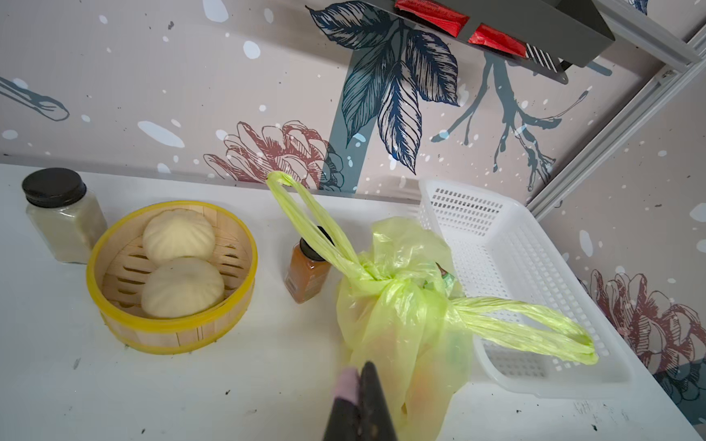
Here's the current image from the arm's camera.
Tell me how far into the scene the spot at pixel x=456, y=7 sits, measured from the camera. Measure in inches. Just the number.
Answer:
10.5
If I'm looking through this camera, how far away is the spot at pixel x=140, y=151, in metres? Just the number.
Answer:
0.456
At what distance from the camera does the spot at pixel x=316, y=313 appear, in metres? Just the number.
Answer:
0.384
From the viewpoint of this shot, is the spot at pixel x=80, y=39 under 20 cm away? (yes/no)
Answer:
no
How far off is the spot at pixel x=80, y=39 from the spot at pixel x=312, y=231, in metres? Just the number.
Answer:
0.393
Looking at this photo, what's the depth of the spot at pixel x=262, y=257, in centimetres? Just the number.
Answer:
41.4
